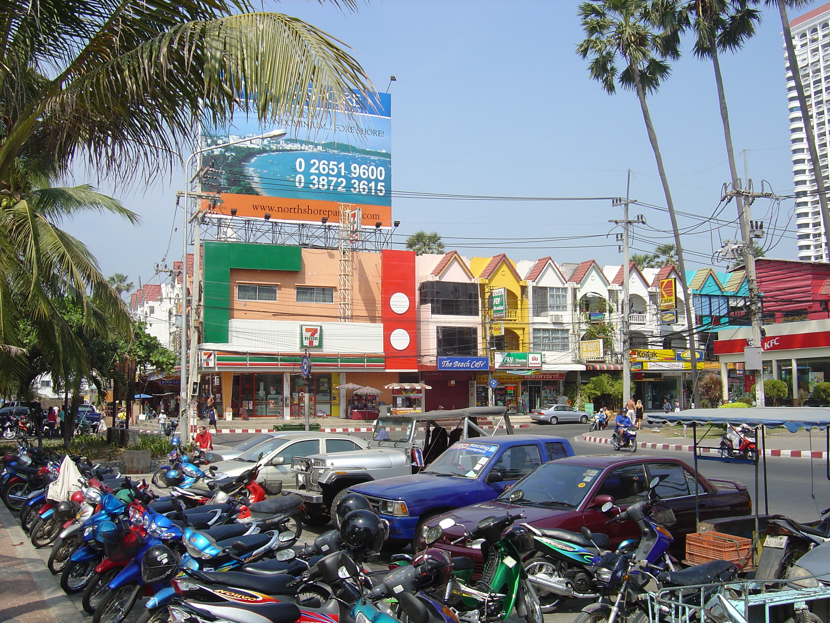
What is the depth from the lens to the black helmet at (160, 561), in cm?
526.2
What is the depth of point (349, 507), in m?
5.89
